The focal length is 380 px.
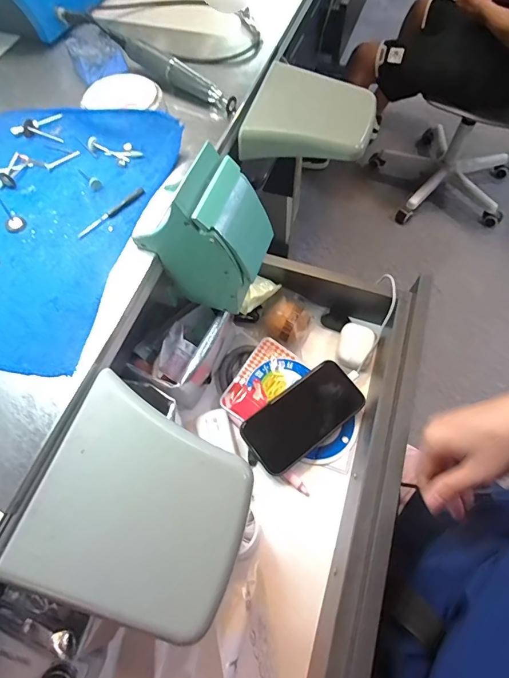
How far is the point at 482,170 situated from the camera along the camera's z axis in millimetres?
1630

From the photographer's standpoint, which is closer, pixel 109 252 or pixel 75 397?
pixel 75 397

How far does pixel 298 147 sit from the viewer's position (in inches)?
18.21

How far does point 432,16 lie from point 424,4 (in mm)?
120

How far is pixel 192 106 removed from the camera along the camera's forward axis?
18.58 inches

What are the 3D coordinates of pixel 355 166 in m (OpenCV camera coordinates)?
(0.448, -0.766, 1.693)

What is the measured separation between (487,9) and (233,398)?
1333 millimetres

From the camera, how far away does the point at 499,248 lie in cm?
151.0

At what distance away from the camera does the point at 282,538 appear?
415 mm

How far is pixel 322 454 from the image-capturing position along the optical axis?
0.457 m

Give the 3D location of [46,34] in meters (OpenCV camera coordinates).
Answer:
(-0.294, -0.430, 0.538)

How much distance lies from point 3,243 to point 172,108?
0.264 metres

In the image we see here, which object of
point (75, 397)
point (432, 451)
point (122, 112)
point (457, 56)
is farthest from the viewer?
point (457, 56)

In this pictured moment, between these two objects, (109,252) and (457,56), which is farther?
(457,56)

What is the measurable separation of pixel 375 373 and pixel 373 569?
0.230 metres

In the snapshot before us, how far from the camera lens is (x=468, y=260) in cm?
148.2

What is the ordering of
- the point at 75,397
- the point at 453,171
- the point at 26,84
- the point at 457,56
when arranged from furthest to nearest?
the point at 453,171 > the point at 457,56 > the point at 26,84 > the point at 75,397

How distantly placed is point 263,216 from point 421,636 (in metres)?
0.390

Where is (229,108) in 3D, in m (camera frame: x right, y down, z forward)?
(-0.031, -0.277, 0.457)

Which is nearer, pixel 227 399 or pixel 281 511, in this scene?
pixel 281 511

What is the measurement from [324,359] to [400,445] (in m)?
0.158

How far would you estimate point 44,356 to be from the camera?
1.024 feet

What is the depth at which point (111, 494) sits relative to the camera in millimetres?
278
